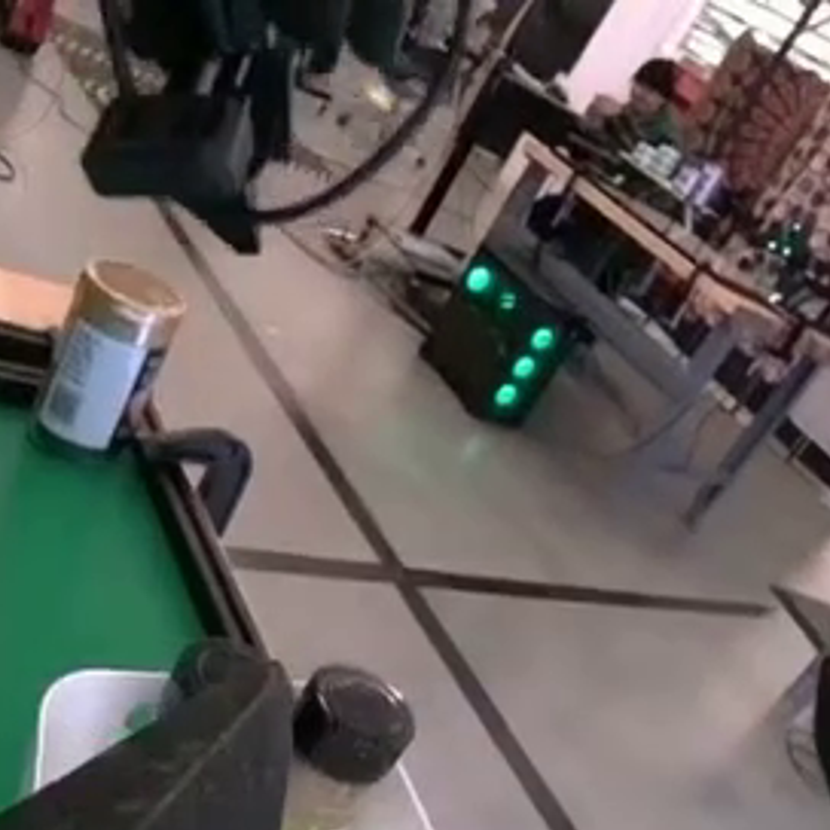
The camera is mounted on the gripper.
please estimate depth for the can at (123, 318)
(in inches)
Looks like 21.7 in.
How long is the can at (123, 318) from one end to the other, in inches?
Somewhere around 4.4 in.
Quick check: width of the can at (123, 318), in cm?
My estimate is 5.6 cm.
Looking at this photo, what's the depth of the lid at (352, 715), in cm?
36.3 cm, roughly.
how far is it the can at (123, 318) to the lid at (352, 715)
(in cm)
About 30.3 cm.
